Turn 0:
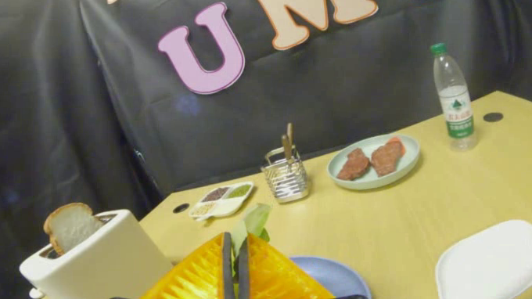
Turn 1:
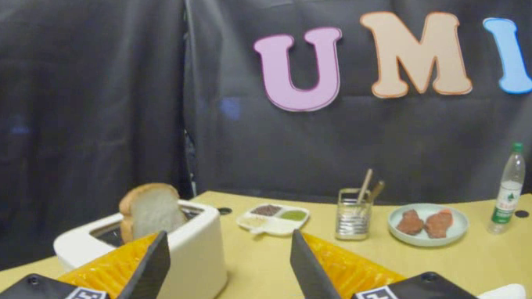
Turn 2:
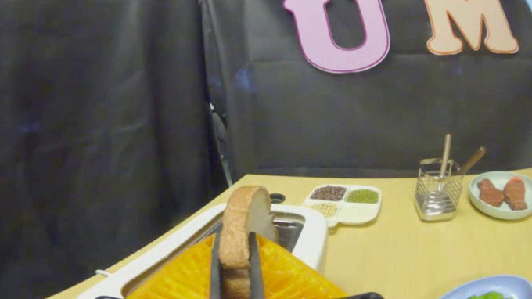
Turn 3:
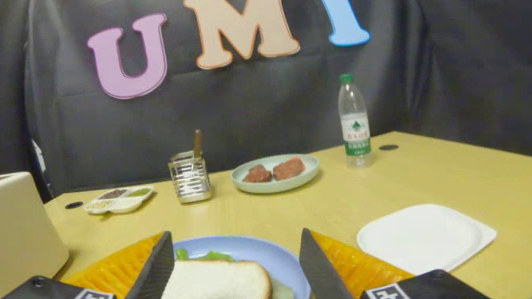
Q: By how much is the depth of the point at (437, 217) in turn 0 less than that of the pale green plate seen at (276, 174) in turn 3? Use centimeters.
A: 28.1 cm
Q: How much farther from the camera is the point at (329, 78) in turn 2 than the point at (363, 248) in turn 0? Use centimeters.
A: 41.7 cm
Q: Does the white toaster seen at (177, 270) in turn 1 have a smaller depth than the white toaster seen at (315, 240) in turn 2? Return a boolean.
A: False
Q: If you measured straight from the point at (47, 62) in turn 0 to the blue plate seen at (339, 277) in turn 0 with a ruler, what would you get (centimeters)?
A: Roughly 115.8 cm
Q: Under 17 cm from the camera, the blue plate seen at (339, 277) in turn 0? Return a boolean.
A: False
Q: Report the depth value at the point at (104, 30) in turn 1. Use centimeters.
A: Roughly 62.5 cm
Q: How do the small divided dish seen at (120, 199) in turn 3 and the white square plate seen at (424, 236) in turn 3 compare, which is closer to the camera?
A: The white square plate
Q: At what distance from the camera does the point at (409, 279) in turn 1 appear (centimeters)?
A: Roughly 7.7 cm
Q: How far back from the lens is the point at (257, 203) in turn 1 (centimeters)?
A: Roughly 79.6 cm
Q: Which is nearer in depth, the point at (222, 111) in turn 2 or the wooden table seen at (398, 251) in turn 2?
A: The wooden table seen at (398, 251) in turn 2
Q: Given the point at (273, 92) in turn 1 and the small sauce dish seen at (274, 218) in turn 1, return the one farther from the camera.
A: The point at (273, 92) in turn 1
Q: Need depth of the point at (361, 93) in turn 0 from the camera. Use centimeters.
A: Roughly 75.2 cm
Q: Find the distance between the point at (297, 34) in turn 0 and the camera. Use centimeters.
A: Roughly 72.8 cm
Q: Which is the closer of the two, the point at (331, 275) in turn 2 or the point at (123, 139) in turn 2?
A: The point at (331, 275) in turn 2
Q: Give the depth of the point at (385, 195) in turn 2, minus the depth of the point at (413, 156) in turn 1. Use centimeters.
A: -21.4 cm
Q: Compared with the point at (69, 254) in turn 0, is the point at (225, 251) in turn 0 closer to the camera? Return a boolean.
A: True
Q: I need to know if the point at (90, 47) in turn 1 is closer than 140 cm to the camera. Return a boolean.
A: True
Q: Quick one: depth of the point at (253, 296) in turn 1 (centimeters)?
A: Roughly 34.1 cm
